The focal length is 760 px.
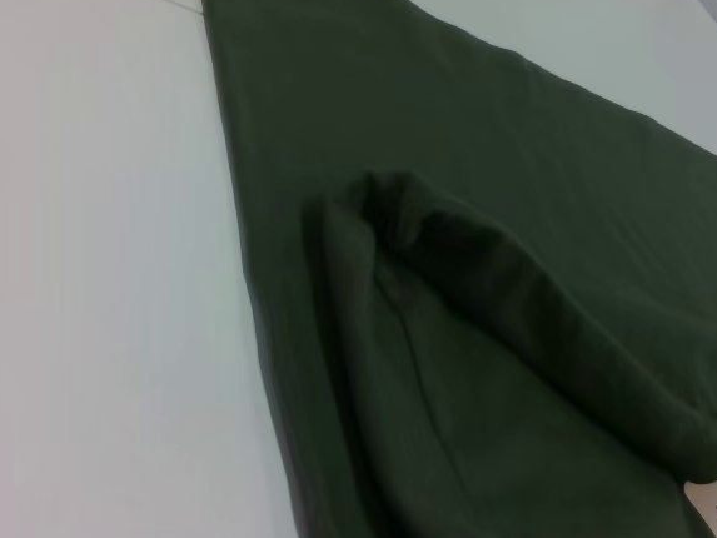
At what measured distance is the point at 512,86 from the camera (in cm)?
48.3

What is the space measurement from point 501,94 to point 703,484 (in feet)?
0.818

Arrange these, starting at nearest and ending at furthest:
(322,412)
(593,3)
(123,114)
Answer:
(322,412), (123,114), (593,3)

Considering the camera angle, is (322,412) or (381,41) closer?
(322,412)

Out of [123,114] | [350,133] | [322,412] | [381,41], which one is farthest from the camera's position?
[381,41]

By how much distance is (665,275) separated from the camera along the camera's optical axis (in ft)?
1.436

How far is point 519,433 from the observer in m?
0.273

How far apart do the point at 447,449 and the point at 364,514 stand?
0.050m

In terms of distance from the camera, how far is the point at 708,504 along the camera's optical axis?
1.041 ft

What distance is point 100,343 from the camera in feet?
0.651

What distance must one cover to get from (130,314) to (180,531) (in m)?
0.061

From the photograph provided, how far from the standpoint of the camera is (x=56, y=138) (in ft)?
0.769

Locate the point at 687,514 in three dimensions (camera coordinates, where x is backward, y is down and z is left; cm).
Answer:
(-30.4, 9.6, -12.9)

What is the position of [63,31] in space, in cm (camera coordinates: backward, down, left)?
(-26.7, -8.3, 10.3)

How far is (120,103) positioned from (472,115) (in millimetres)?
218

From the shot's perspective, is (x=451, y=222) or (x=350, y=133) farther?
(x=350, y=133)

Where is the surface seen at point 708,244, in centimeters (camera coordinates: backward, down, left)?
(-51.2, -1.6, -23.1)

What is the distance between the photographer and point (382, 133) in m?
0.352

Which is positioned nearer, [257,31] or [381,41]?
[257,31]

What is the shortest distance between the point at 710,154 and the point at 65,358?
60.0 cm

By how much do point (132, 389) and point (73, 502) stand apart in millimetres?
33

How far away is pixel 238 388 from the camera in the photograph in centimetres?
21.5

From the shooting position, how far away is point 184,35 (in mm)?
309
